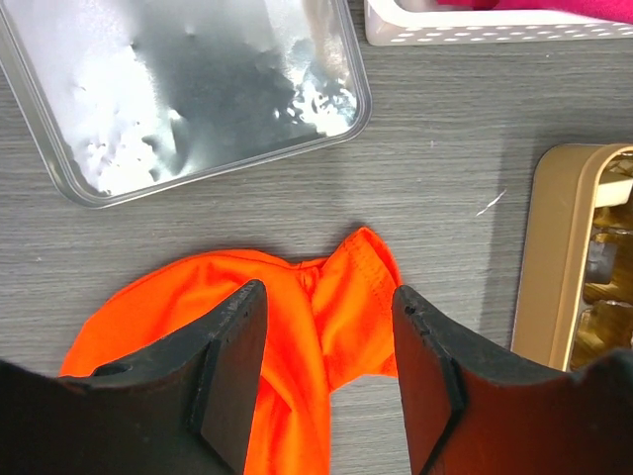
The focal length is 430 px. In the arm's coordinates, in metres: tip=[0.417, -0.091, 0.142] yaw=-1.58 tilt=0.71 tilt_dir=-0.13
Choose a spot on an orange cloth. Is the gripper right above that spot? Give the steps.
Orange cloth: at (330, 294)
Where the gripper would land: (310, 236)
Offset right in the image: about 0.010 m
Offset up in the image: about -0.035 m
Image right, in the arm's axes = (cos(yaw), sin(yaw)) = (cos(-1.58), sin(-1.58)) = (-0.009, -1.000)
Image up, in the arm's axes = (-sin(yaw), cos(yaw)) = (1.000, -0.009)
Move = offset right * image right + offset up * image up = 0.010 * (-0.009, -1.000) + (-0.035) * (1.000, -0.009) = (-0.035, -0.010) m
Goal = tip + move = (0.417, -0.091) + (-0.035, -0.010) = (0.382, -0.101) m
Distance to move = sqrt((-0.035)^2 + (-0.010)^2) = 0.036 m
Lined up (within 0.02 m)? 0.036 >= 0.02, so no
